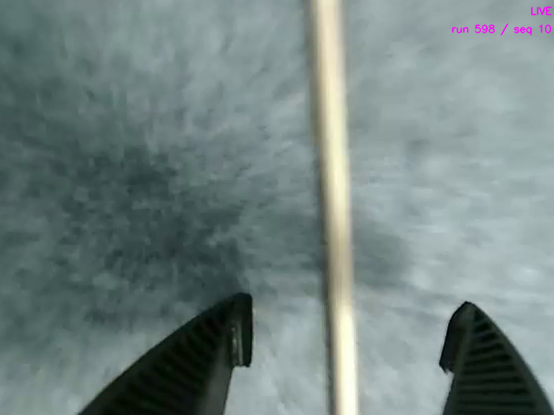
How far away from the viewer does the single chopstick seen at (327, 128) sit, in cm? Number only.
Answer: 12.3
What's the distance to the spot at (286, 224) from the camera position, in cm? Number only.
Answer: 12.3
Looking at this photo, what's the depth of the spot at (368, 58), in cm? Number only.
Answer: 12.6
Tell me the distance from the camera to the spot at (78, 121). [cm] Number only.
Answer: 10.9
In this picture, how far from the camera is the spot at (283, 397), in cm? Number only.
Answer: 12.7
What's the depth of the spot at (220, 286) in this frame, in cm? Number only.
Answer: 12.0
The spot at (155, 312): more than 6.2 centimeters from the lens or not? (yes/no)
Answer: yes
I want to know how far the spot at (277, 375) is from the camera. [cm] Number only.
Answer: 12.6
